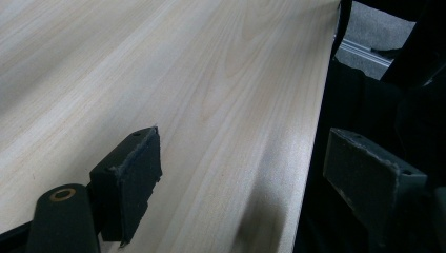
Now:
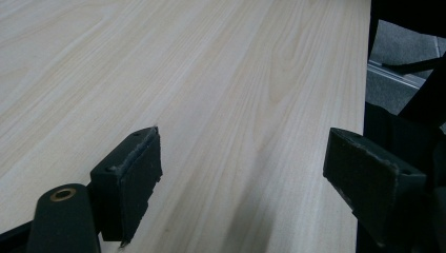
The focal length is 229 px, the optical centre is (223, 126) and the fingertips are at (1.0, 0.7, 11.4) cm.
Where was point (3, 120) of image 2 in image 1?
out of view
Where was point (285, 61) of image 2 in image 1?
[260, 7]
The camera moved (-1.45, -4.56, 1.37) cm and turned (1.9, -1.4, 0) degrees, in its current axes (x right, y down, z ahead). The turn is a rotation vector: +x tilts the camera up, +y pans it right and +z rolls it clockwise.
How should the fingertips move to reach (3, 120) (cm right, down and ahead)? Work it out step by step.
In image 1: out of view, so can't triangulate
Depth ≈ 13.7 cm
Right of the camera = (x - centre x) × depth / focal length = (3 - 223) × 13.7 / 229 = -13.2 cm
Down from the camera = (y - centre y) × depth / focal length = (120 - 126) × 13.7 / 229 = -0.4 cm
Offset = (right, down, depth) - fingertips = (-13.2, -0.4, 13.7) - (1.0, 0.7, 11.4) = (-14.2, -1.1, 2.3) cm
Between the fingers? no
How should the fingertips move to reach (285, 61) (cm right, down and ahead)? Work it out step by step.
In image 1: (260, 7)
Lens distortion: small
With the camera's turn undone = (260, 7) rotated by (-1.9, 1.4, 0) degrees = (265, 16)
Shift in y = 16 - 61 = -45 px
Pixels from centre = 16 - 126 = -110 px
Depth = (focal length × move down - pixels from centre × move ahead) / shift = (229 × (-4.56) - (-110) × 1.37) / (-45) = (-1044.24 - (-150.7)) / (-45) = -893.54 / (-45) = 19.9 cm
Right of the camera = (x - centre x) × depth / focal length = (285 - 223) × 19.9 / 229 = 5.4 cm
Down from the camera = (y - centre y) × depth / focal length = (61 - 126) × 19.9 / 229 = -5.6 cm
Offset = (right, down, depth) - fingertips = (5.4, -5.6, 19.9) - (1.0, 0.7, 11.4) = (4.4, -6.3, 8.5) cm
Between the fingers? no
